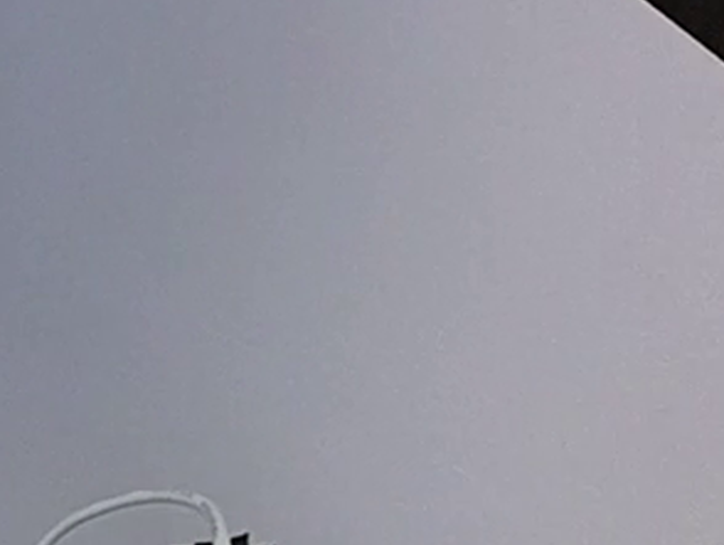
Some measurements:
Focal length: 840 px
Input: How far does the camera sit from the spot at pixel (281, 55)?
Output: ~24.6in.
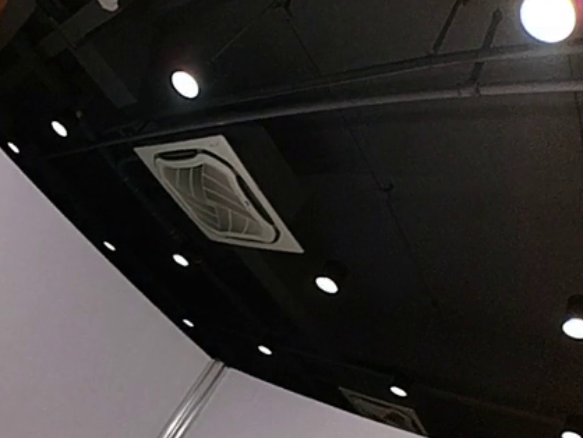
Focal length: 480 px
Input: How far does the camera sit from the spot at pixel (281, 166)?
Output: ~107.7in.
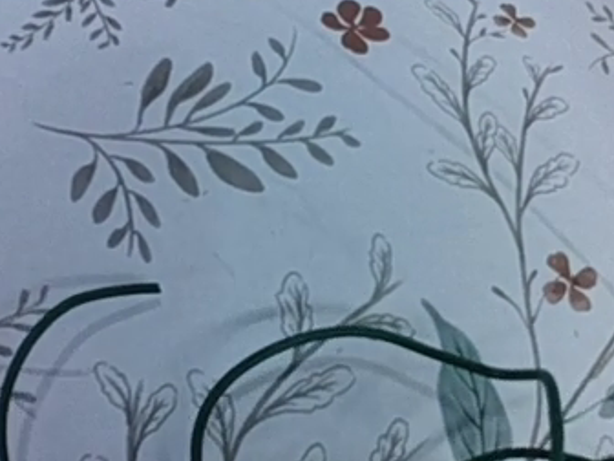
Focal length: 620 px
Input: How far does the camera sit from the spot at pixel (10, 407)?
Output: ~4.0in.
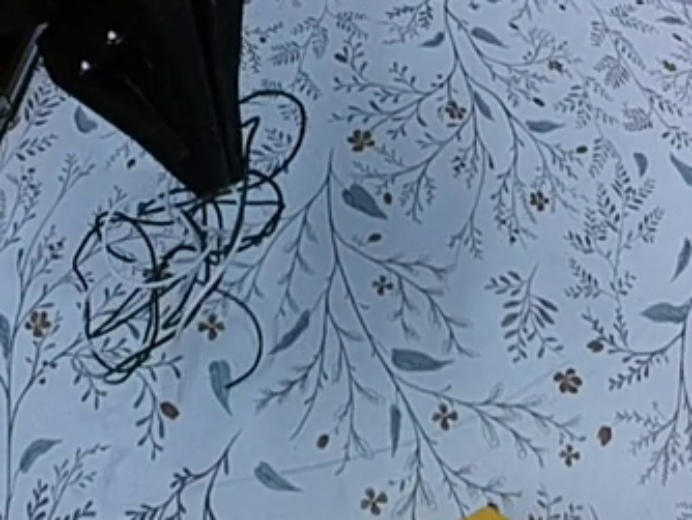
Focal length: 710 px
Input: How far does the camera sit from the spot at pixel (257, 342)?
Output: ~15.5in.
